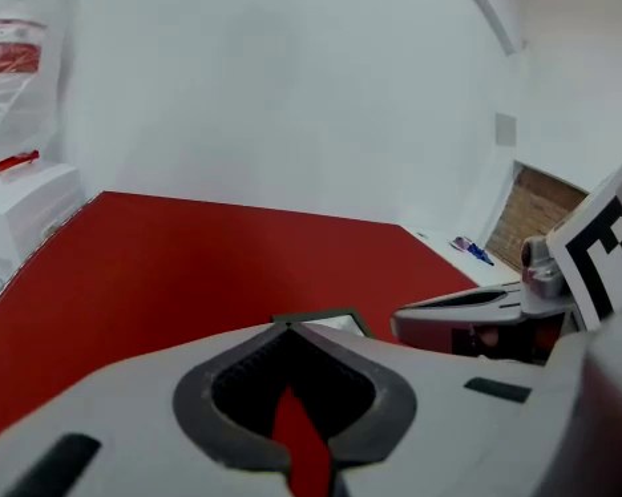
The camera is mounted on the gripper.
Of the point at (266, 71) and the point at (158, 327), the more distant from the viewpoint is the point at (266, 71).
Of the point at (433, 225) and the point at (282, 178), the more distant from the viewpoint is the point at (433, 225).
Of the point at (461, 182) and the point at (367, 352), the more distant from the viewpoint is the point at (461, 182).
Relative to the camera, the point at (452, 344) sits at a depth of 116 mm.
